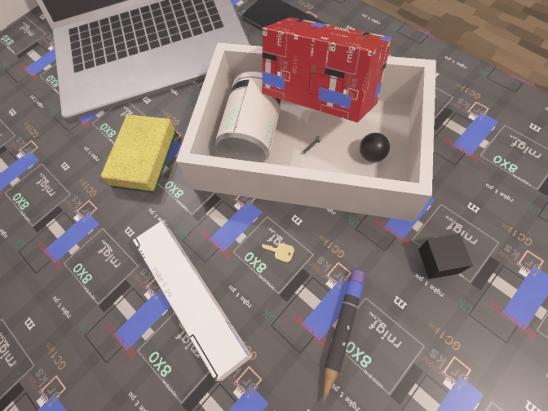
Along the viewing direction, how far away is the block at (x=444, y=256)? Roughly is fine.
Approx. 41 cm
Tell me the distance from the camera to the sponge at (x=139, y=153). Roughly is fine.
Approx. 51 cm
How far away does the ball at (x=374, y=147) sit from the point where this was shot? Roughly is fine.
Approx. 47 cm
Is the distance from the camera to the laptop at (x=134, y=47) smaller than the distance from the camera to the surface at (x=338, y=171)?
No
